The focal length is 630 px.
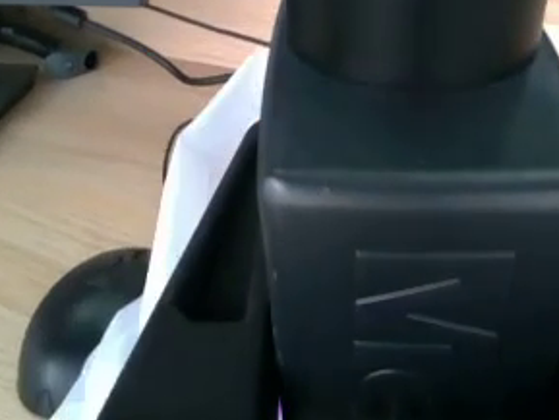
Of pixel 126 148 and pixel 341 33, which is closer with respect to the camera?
pixel 341 33

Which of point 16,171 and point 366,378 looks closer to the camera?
point 366,378

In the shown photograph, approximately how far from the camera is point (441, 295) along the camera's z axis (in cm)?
6.7

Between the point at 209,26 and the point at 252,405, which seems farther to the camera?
the point at 209,26

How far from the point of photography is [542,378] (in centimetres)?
7.5

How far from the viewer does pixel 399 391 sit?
0.258 feet

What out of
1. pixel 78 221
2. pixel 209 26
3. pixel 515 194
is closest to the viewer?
pixel 515 194

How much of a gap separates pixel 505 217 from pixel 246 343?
35 millimetres

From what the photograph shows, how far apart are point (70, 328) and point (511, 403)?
0.760 ft

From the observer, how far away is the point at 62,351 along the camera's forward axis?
0.28 m

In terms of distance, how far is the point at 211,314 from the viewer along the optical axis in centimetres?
8.6

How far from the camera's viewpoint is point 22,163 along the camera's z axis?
1.430 ft

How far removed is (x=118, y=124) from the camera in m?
0.47

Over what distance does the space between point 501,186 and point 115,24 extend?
538mm

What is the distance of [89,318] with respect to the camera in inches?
10.98

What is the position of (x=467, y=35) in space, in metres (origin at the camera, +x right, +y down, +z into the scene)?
(0.020, -0.018, 0.064)

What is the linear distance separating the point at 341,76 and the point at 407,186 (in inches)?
0.67

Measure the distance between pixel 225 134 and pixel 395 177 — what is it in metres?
0.17

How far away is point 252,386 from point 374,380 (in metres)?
0.01

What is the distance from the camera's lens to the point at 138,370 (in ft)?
0.25

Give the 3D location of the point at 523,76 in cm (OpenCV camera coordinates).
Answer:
(2.8, -1.5, 6.9)

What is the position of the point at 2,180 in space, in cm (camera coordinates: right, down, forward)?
(-17.4, -1.9, 42.1)

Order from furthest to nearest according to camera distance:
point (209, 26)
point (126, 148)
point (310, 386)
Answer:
point (209, 26)
point (126, 148)
point (310, 386)
